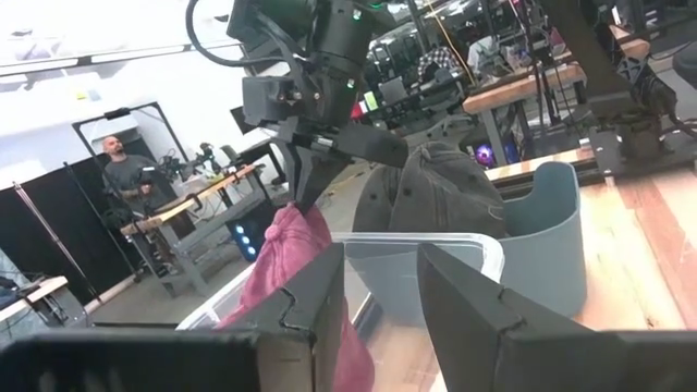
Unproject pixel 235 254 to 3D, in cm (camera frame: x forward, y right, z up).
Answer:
(396.8, -129.5, -62.1)

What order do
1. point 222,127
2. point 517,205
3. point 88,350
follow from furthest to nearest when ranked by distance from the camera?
point 222,127
point 517,205
point 88,350

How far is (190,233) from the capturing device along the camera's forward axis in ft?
11.570

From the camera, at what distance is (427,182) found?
38.9 centimetres

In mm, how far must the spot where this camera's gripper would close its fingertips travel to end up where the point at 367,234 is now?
274

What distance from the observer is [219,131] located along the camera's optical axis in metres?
4.875

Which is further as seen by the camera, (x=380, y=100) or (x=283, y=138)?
(x=380, y=100)

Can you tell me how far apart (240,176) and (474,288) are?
4045 mm

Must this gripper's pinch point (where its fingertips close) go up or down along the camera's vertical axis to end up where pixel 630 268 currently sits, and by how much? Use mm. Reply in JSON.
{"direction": "down", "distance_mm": 59}

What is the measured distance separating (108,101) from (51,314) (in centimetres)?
274.7

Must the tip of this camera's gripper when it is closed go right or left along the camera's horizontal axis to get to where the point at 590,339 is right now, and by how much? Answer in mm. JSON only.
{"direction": "right", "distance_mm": 18}

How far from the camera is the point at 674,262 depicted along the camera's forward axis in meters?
0.374

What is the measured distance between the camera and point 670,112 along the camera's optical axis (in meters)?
0.524

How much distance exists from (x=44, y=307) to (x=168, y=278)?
134.9 cm

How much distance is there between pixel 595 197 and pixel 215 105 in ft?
16.602

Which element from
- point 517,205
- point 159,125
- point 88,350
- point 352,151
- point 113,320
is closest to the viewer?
point 88,350

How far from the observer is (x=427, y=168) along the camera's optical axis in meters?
0.414

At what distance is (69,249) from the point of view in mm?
3715

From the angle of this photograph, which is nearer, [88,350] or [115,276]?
[88,350]

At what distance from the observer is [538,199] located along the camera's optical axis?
46.5 centimetres

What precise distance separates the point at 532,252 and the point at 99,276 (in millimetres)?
4748

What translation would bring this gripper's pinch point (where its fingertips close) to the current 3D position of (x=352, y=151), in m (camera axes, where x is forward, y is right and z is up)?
(0.204, -0.009, 0.061)

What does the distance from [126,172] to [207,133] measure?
4.542ft

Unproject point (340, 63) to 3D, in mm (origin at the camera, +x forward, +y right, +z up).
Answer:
(323, -10, 124)

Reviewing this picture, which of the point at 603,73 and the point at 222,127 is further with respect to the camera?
the point at 222,127

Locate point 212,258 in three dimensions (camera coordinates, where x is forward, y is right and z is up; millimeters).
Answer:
(3970, -1556, -671)

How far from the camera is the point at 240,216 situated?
360.2 centimetres
